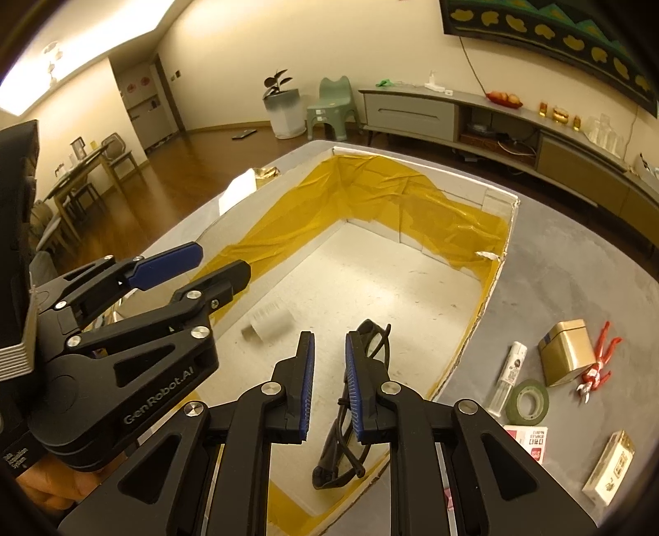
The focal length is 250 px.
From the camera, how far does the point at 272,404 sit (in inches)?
2.83

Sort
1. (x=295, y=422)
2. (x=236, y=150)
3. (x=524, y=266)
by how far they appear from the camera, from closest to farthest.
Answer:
(x=295, y=422)
(x=524, y=266)
(x=236, y=150)

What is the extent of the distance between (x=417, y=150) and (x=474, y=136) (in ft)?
1.54

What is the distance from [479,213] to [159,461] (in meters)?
0.28

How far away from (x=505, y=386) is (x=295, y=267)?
27.9cm

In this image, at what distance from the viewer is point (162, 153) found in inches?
132.67

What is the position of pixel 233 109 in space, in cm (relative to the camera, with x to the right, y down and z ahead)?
(-124.8, -219.4, 274.7)

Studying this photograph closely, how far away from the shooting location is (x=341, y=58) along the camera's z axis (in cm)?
145.3

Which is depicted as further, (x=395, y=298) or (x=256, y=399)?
(x=395, y=298)

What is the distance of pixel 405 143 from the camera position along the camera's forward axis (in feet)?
5.29

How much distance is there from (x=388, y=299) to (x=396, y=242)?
0.09 metres

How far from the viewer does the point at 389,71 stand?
133.8 cm

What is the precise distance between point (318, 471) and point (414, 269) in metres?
0.24

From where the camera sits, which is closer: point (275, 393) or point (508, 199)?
point (275, 393)

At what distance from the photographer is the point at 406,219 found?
0.29m

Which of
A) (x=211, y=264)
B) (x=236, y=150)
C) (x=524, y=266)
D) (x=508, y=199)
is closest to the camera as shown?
(x=508, y=199)

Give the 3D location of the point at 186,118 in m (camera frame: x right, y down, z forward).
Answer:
(-2.681, -2.964, 3.691)

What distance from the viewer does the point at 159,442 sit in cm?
4.8

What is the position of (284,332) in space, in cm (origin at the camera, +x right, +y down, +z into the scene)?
(-4.4, 6.4, 26.5)

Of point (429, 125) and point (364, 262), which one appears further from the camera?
point (429, 125)

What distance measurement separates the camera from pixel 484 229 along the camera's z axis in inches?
8.47

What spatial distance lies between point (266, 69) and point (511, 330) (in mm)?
2870

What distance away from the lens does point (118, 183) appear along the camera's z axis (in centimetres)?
241.4
